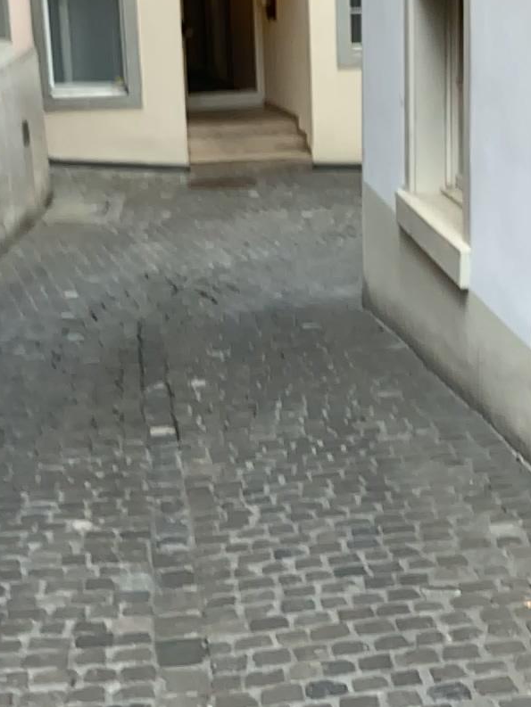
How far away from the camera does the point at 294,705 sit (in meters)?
3.16

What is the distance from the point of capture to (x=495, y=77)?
15.4ft

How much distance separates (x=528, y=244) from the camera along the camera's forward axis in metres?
4.49

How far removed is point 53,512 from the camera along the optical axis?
14.9 ft

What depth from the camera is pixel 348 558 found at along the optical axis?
4.02 metres
